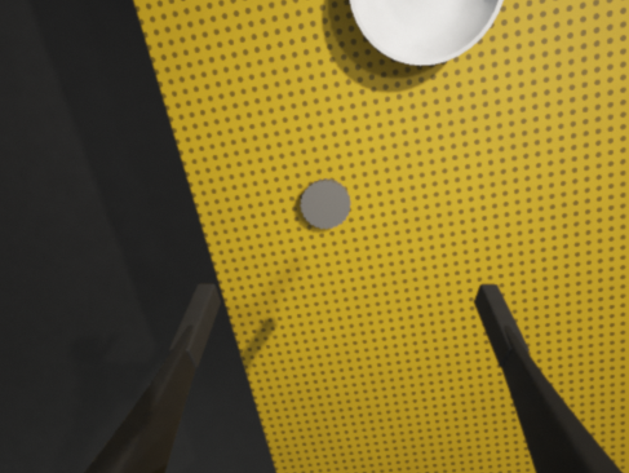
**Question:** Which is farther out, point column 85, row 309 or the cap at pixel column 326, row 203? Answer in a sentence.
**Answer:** Of point column 85, row 309 and the cap at pixel column 326, row 203, the more remote from the camera is point column 85, row 309.

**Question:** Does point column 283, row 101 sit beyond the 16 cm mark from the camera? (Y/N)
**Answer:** Y.

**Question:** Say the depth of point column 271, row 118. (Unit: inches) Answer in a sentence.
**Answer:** Looking through the camera, point column 271, row 118 is about 11.4 in away.

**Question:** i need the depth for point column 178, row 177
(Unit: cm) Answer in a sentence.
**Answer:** The distance from the camera to point column 178, row 177 is 118.6 cm.

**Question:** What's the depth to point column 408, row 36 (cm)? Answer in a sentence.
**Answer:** Seen from the camera, point column 408, row 36 lies at a depth of 24.8 cm.

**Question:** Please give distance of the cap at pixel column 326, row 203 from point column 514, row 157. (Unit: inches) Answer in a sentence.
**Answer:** The straight-line distance between the cap at pixel column 326, row 203 and point column 514, row 157 is 6.9 in.

